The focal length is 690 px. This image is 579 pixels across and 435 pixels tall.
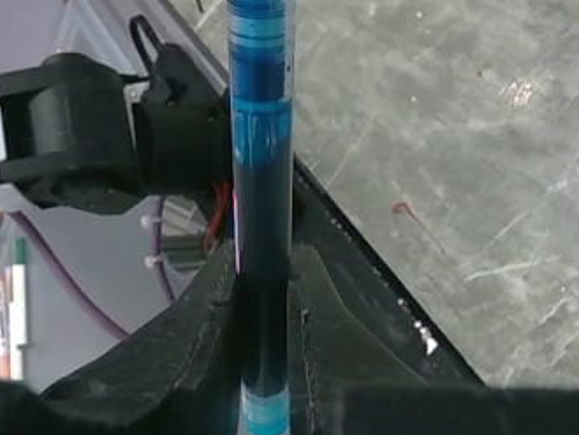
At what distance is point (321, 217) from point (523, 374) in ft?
0.490

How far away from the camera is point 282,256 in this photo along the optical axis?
0.393ft

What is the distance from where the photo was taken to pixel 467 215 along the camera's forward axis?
1.127 ft

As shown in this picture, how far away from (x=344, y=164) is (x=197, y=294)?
30.4 cm

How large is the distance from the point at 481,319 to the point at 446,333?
0.023 metres

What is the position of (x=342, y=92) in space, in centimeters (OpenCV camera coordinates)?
(3.1, -7.4, 40.5)

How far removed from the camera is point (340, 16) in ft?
1.326

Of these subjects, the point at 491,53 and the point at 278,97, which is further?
the point at 491,53

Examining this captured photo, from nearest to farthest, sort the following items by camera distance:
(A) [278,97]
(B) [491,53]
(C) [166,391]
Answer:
(C) [166,391], (A) [278,97], (B) [491,53]

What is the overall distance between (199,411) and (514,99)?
288 millimetres

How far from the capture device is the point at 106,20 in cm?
61.9

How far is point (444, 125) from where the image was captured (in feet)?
1.153

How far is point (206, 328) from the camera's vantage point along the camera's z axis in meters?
0.095

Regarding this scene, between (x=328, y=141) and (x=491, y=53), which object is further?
(x=328, y=141)

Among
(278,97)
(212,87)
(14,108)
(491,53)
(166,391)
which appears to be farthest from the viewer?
(212,87)

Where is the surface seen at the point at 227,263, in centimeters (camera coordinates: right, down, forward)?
(-1.1, 0.8, 12.6)

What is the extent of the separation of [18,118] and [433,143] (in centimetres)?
23.2

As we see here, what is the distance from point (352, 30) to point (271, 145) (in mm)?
309

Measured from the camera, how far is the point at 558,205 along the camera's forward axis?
1.008 ft

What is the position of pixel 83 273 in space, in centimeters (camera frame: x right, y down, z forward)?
(-19.7, 5.3, 66.8)

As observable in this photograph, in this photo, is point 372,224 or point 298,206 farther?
point 298,206

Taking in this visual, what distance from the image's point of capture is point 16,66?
70.3 cm

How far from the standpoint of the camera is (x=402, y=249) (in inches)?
14.78
